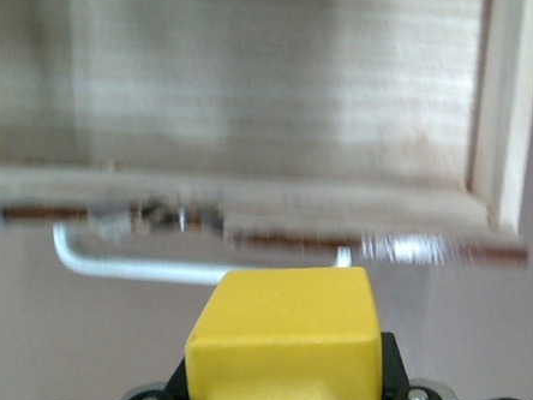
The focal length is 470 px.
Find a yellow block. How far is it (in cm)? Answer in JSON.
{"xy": [283, 351], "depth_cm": 11.9}
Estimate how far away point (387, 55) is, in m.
0.261
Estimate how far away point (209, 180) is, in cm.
27.0
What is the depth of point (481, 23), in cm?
25.6
